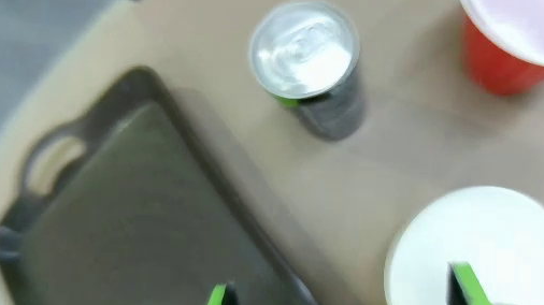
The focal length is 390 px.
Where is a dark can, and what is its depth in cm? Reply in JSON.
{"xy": [304, 53], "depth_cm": 17.8}
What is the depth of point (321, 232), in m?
0.273
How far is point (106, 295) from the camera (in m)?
0.286
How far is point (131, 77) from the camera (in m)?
0.296
